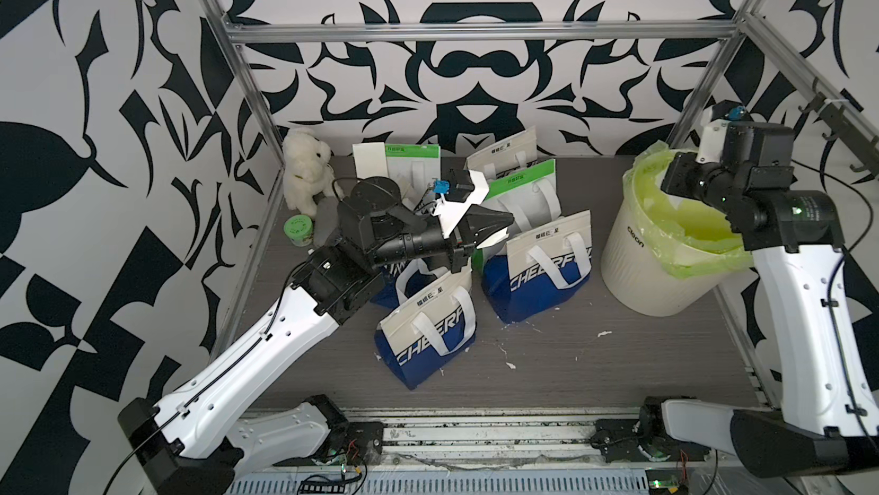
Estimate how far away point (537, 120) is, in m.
1.203
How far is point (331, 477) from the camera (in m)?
0.721
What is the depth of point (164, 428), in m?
0.382
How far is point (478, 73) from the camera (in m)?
1.070
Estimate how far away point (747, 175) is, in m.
0.472
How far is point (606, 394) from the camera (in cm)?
81.9
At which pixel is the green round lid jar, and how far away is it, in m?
(299, 231), 1.008 m
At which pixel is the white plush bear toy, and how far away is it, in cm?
(308, 171), 97.5 cm
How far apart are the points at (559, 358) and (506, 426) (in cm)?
17.6
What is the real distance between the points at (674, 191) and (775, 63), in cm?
47.7
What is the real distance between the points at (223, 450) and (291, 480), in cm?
31.6
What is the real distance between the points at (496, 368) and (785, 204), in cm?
60.9
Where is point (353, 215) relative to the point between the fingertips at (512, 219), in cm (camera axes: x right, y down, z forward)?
-19.1, -1.1, -12.9
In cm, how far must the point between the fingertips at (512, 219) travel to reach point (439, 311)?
23.9
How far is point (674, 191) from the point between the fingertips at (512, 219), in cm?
25.5
